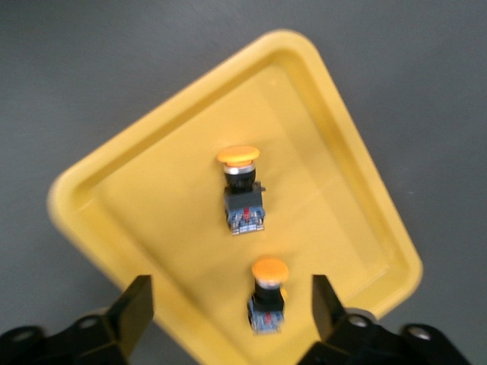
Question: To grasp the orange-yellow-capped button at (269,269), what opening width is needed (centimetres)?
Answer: I'd say 4.0 cm.

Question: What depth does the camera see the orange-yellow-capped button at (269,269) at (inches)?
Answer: About 12.4 in from the camera.

